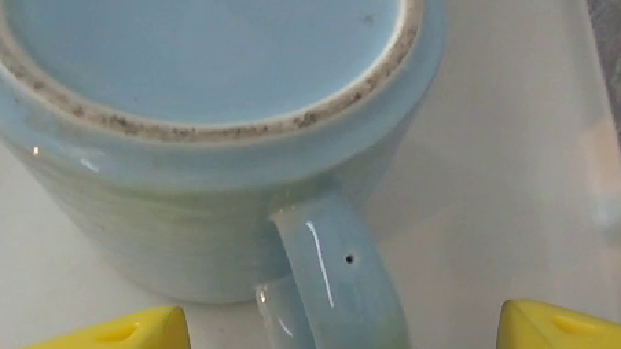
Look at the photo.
Find which of the tray at pixel (503,202) and the mug at pixel (209,91) is closer to the robot's fingertips.

the mug

